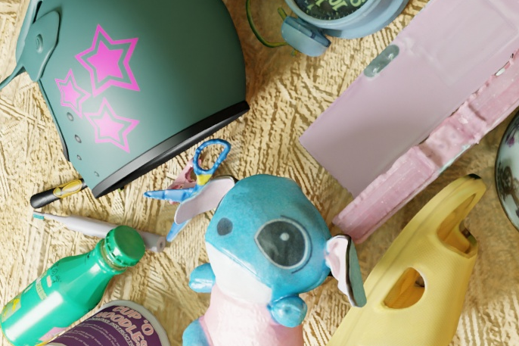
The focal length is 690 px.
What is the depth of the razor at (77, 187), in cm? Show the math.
Edges: (31, 206), (123, 184)
Actual span across the line of sight: about 11.0 cm
Span in the image = sqrt((123 - 31)^2 + (206 - 184)^2) = 95 px
Depth = focal length * actual span / span in the image = 690 * 11.0 / 95 = 79.9 cm
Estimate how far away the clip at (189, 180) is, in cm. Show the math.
Edges: (168, 202), (211, 175)
Actual span across the line of sight: about 5.3 cm
Span in the image = sqrt((211 - 168)^2 + (202 - 175)^2) = 51 px
Depth = focal length * actual span / span in the image = 690 * 5.3 / 51 = 71.7 cm
